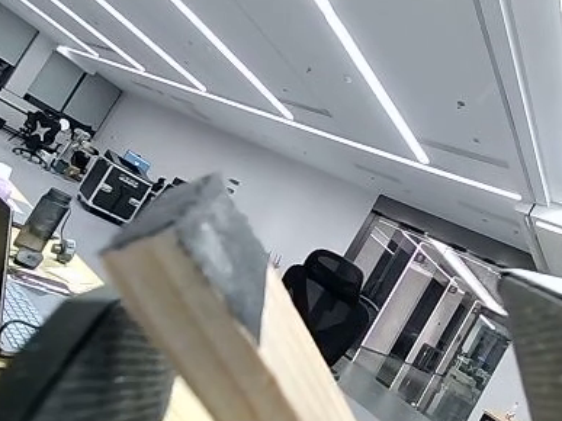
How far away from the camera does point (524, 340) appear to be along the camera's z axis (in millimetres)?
77

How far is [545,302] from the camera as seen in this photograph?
0.228 feet

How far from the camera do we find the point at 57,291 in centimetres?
116.9

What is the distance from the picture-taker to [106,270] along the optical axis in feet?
0.199

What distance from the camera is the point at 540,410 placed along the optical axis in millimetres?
69

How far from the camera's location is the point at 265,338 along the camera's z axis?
6.7cm

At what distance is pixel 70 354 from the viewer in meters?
0.061

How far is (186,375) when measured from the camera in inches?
2.53

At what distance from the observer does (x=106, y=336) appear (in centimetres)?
6.6
